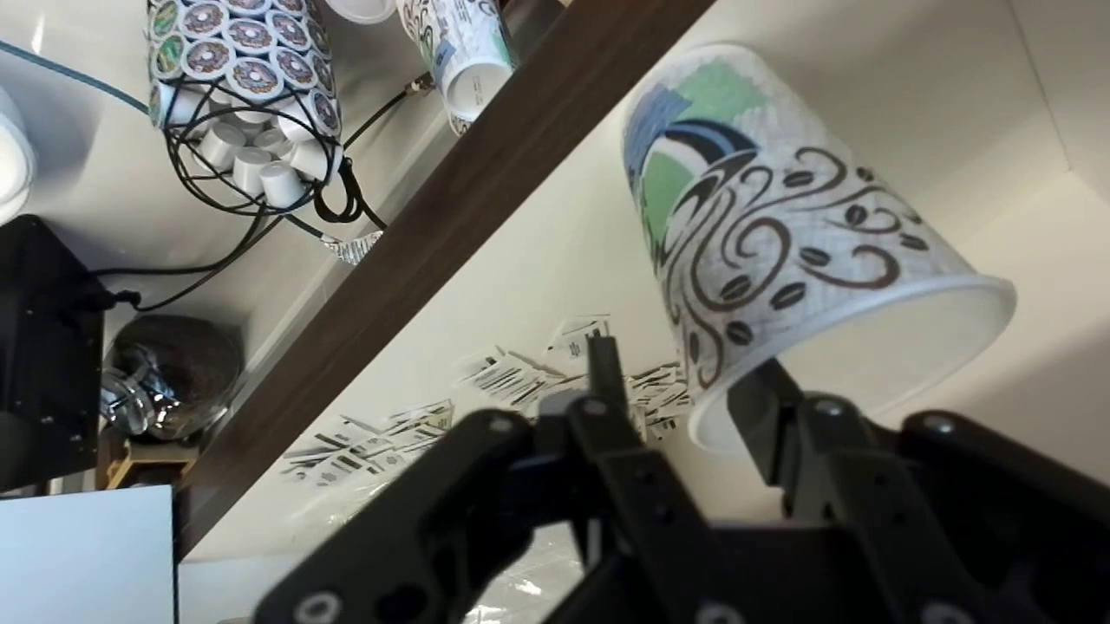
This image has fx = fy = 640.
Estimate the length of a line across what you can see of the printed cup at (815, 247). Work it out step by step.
Actual size ≈ 12.1 cm
Endpoints: (753, 53), (867, 408)
Apparent size = √((867 - 753)² + (408 - 53)²) = 373 px
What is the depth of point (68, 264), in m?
0.976
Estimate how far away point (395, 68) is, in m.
0.871
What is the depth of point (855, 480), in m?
0.098
